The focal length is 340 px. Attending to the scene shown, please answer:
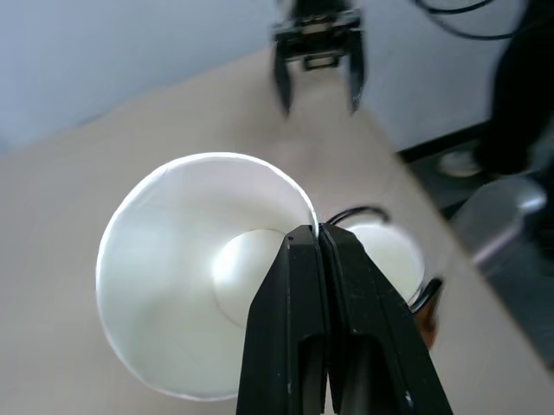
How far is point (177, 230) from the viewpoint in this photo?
136 mm

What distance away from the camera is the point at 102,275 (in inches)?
4.07

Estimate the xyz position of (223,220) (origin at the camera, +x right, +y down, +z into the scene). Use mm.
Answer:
(-23, 5, 149)

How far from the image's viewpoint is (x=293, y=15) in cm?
28.4

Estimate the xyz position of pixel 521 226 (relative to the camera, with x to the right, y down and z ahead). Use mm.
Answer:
(318, 24, 440)

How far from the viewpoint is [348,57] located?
29.0cm

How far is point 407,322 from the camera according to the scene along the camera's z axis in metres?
0.06

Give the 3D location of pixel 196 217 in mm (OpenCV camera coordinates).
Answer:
(-33, 3, 139)

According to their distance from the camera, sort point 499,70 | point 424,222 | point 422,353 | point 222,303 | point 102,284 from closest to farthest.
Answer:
point 422,353 < point 102,284 < point 222,303 < point 424,222 < point 499,70

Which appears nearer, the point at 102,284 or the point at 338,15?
the point at 102,284

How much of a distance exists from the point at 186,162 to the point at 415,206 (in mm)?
317

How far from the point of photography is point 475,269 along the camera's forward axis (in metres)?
0.32

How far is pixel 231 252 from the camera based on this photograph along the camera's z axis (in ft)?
0.53

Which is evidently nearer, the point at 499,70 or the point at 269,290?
the point at 269,290

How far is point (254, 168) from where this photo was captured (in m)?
0.11

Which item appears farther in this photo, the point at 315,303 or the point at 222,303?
the point at 222,303

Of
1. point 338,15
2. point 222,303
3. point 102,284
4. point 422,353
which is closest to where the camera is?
point 422,353

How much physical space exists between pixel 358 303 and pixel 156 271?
0.296ft

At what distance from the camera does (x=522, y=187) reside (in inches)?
17.70

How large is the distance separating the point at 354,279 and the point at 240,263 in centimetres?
9.8

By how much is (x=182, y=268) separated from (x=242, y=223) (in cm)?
3.2

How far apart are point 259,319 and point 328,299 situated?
0.60 inches

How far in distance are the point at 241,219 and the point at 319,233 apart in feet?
0.22
